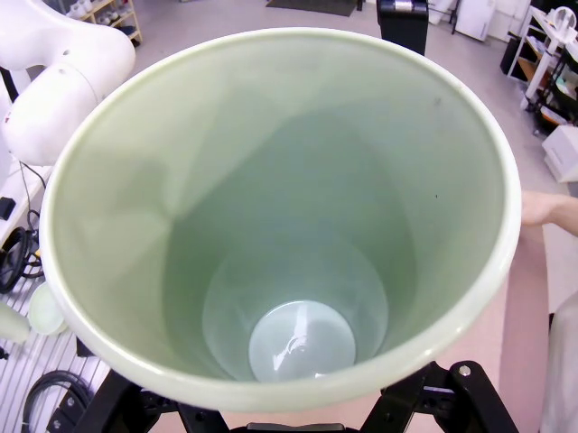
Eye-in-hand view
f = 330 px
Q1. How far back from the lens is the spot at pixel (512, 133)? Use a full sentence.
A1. The depth of the spot at pixel (512, 133) is 1842 mm.

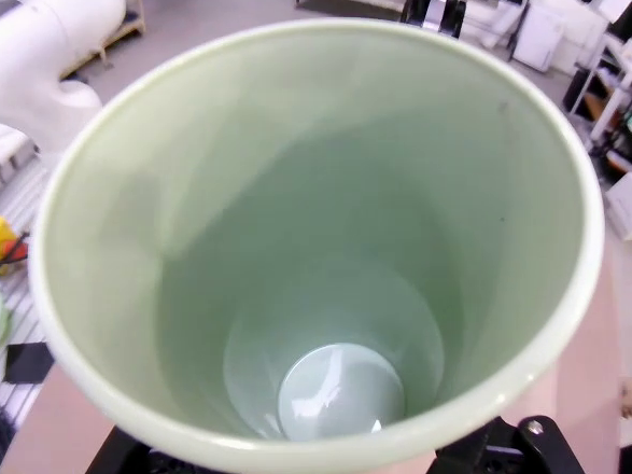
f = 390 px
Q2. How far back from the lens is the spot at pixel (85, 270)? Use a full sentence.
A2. The depth of the spot at pixel (85, 270) is 80 mm.

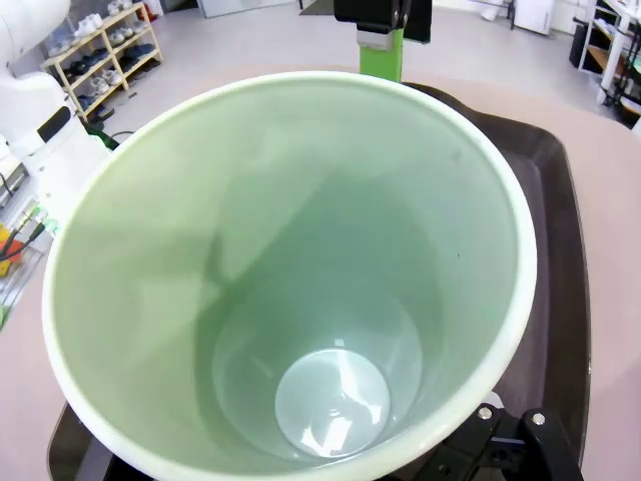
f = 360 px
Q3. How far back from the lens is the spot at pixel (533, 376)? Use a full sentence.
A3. The depth of the spot at pixel (533, 376) is 176 mm.

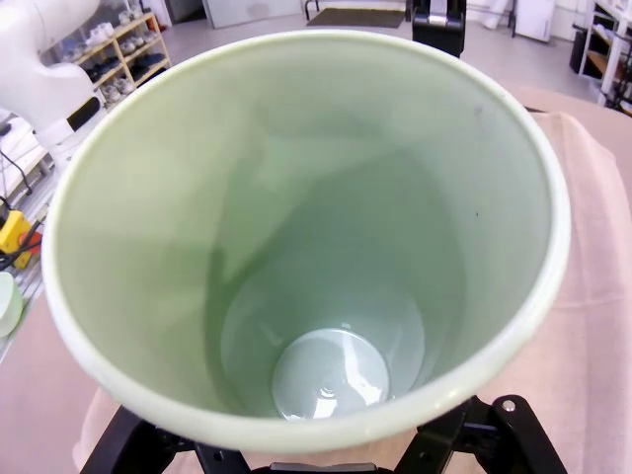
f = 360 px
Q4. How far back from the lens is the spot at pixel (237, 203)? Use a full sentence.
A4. The depth of the spot at pixel (237, 203) is 123 mm.

